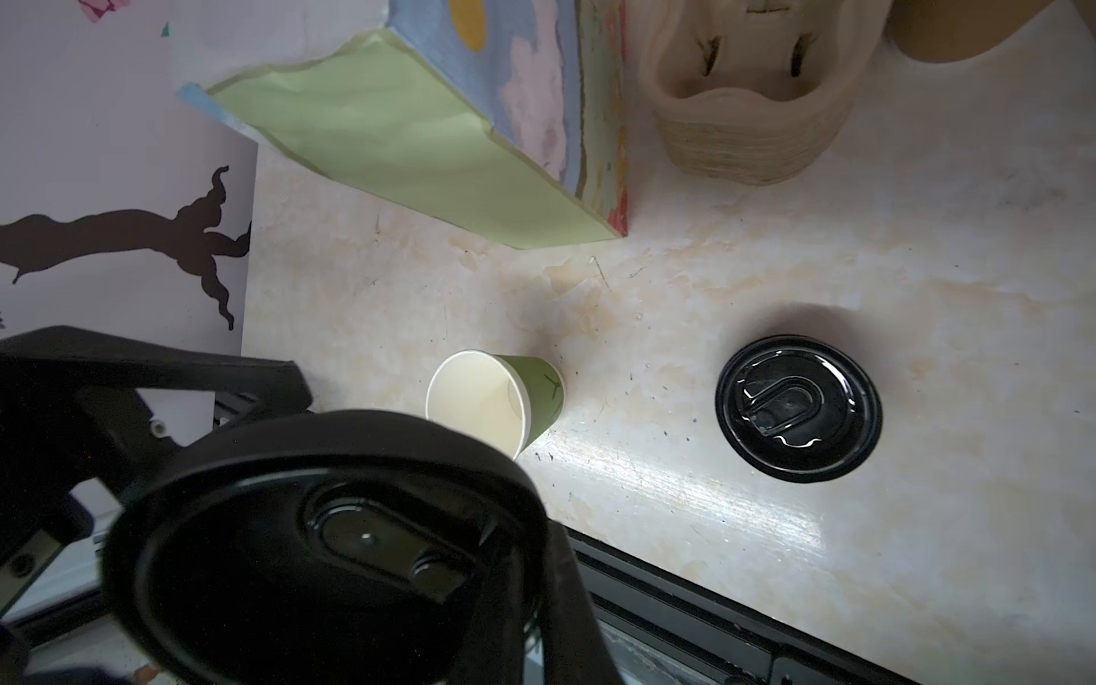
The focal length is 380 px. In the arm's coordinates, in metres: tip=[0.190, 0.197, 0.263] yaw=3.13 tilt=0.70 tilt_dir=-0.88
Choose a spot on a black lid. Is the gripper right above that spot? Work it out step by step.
Black lid: at (319, 546)
Spot straight below the gripper: (677, 402)
Gap right in the image ≈ -0.039 m
Gap up in the image ≈ 0.003 m
Image right, in the arm's axes = (cos(yaw), sin(yaw)) = (cos(3.13), sin(3.13)) = (-1.000, 0.012)
Image up, in the arm's axes = (-sin(yaw), cos(yaw)) = (-0.012, -1.000)
Move = gap right × image right + gap up × image up = -0.039 × (-1.000, 0.012) + 0.003 × (-0.012, -1.000) = (0.039, -0.003) m
New position = tip + move = (0.190, 0.197) + (0.039, -0.003) = (0.229, 0.194) m
Distance to move = √(0.039² + (-0.003)²) = 0.039 m
Lined up (within 0.02 m)? 0.039 ≥ 0.02, so no
